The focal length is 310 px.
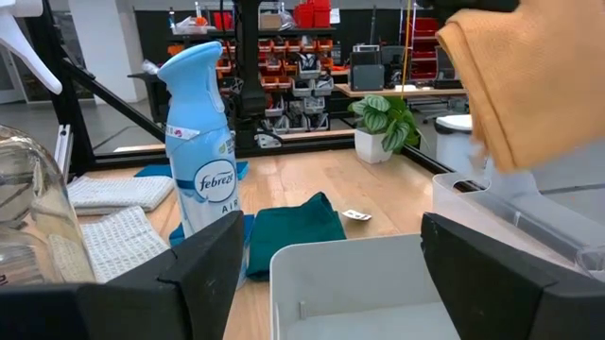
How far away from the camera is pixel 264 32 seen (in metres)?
2.301

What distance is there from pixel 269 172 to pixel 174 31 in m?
2.523

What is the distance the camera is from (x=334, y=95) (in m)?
2.873

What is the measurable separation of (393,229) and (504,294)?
14.76 inches

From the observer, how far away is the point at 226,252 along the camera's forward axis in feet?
0.286

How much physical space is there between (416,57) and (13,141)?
18.307ft

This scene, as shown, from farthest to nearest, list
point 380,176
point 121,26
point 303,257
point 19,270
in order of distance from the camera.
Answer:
point 121,26
point 380,176
point 303,257
point 19,270

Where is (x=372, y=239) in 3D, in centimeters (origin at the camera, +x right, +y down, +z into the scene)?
(5.7, 5.5, 25.5)

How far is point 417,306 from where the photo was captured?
28.3 cm

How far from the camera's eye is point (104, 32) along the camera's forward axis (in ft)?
14.613

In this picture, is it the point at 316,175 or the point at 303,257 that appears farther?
the point at 316,175

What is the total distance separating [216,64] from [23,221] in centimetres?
17.1

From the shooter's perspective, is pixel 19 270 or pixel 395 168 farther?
pixel 395 168

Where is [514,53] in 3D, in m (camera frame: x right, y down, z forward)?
(0.197, -0.112, 0.285)

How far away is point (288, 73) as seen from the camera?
236.4cm

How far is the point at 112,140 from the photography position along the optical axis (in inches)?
141.16

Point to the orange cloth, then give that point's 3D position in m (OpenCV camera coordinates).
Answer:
(518, 84), at (0.203, -0.084, 0.287)

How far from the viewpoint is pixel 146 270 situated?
64mm
